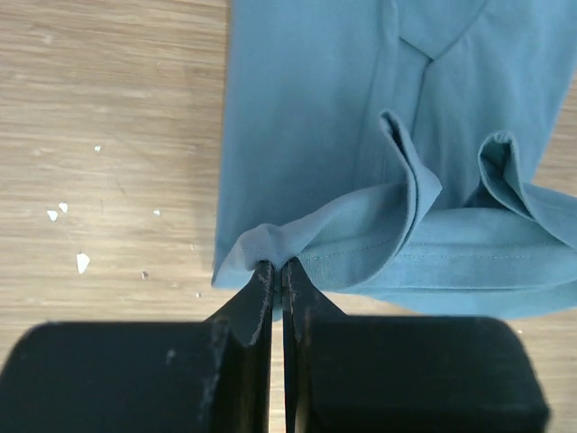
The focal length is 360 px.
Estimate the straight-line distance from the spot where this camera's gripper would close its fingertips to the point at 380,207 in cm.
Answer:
6.2

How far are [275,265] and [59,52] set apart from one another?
0.696 feet

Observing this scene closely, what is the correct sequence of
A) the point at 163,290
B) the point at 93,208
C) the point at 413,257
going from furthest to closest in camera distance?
the point at 163,290, the point at 93,208, the point at 413,257

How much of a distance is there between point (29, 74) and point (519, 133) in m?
0.35

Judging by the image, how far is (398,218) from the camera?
0.595 feet

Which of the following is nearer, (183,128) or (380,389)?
(380,389)

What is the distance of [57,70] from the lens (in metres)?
0.23

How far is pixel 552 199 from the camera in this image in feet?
0.67

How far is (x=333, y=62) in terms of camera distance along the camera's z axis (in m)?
0.25

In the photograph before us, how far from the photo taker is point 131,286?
28.2 centimetres

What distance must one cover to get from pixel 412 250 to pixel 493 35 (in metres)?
0.17

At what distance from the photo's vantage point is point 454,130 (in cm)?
26.5

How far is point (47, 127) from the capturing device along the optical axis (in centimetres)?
23.8

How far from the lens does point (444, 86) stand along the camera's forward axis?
0.845 feet

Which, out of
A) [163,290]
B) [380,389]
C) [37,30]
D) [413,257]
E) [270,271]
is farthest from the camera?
[163,290]

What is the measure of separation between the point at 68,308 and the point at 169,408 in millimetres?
308

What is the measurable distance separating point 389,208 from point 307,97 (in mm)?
113

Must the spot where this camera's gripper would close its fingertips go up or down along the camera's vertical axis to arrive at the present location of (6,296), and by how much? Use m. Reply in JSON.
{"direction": "down", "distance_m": 0.042}

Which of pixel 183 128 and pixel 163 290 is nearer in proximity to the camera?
pixel 183 128

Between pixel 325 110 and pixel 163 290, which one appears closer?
pixel 325 110

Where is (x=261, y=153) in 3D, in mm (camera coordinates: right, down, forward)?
(-20, -47, 259)

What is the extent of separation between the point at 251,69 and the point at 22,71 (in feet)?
0.48

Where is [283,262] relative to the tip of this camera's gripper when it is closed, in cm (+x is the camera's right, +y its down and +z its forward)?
(0.1, -0.1, -1.1)

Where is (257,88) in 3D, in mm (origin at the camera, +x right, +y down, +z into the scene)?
(-22, -90, 246)

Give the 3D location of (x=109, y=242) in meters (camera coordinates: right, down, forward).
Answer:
(-0.137, 0.018, 0.268)

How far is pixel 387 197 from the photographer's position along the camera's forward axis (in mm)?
179

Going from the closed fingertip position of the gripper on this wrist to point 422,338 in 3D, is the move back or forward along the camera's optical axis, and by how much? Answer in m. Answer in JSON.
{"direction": "back", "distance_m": 0.116}
